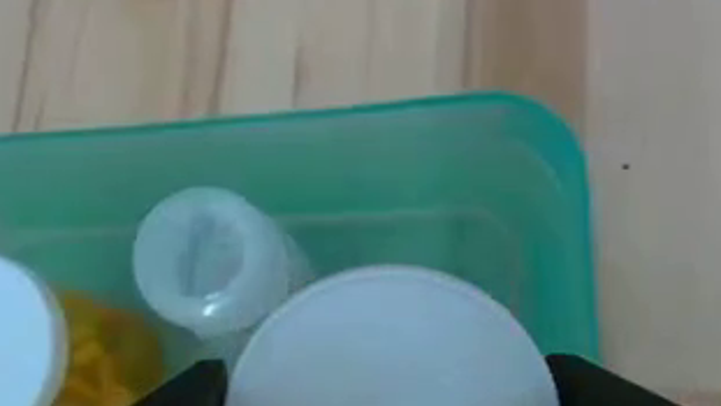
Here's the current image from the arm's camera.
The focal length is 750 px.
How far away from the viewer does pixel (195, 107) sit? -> Roughly 24.1 cm from the viewpoint.
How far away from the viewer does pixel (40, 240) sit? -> Roughly 23.4 cm from the viewpoint.
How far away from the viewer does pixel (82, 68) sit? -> Roughly 25.1 cm from the viewpoint.
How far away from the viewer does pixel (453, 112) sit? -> Roughly 16.6 cm from the viewpoint.
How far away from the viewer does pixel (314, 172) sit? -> Roughly 20.1 cm from the viewpoint.
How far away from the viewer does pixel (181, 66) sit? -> Roughly 24.6 cm from the viewpoint.
